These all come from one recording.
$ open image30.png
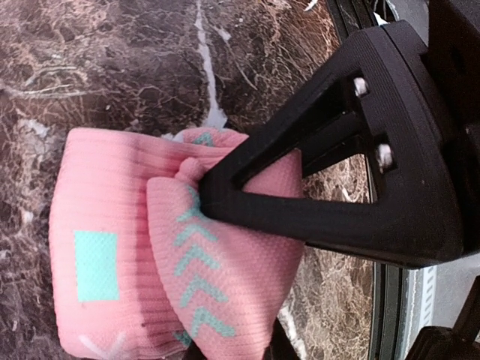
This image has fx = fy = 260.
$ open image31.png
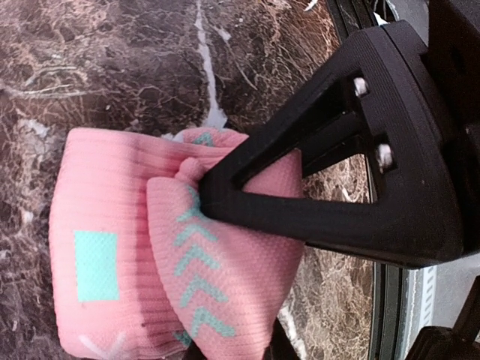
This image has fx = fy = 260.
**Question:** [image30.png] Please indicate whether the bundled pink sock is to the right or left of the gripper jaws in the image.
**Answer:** Left.

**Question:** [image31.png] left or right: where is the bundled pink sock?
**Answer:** Left.

